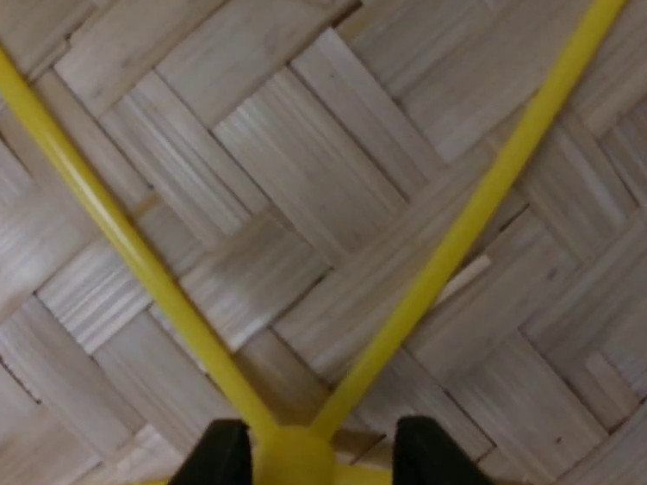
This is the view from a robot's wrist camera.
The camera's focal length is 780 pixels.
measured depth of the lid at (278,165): 132 mm
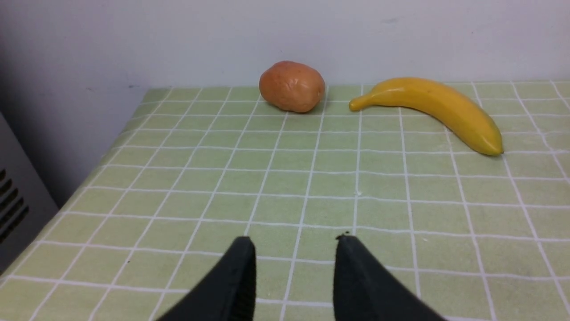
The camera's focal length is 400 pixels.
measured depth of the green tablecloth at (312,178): 405 mm
